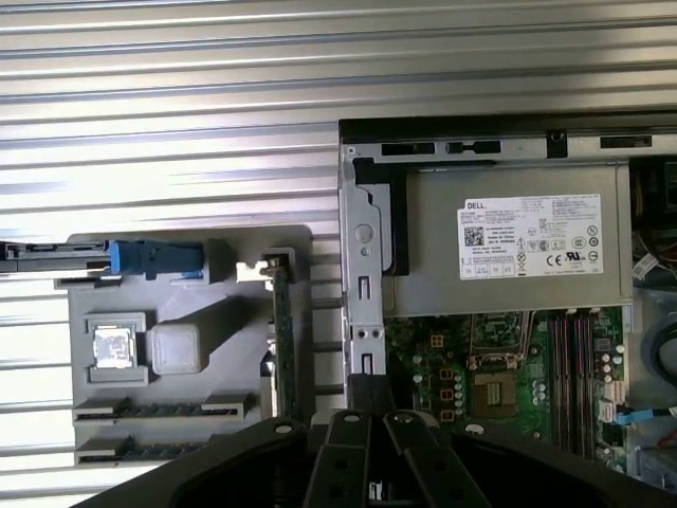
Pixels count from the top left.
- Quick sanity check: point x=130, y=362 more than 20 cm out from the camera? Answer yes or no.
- yes
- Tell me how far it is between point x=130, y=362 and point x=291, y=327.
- 14.4 cm
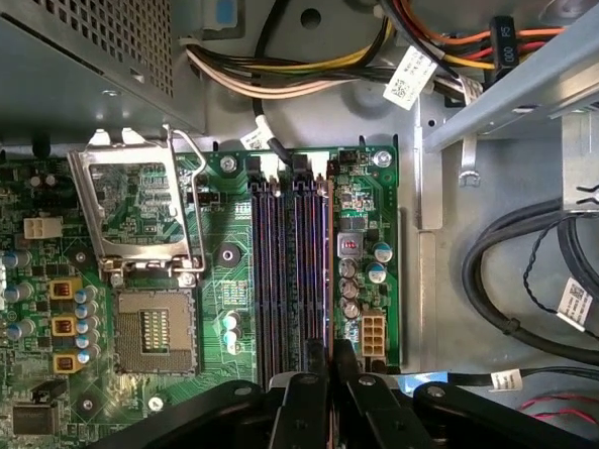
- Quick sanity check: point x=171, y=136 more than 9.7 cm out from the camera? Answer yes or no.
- yes
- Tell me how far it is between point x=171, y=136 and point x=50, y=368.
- 13.7 cm
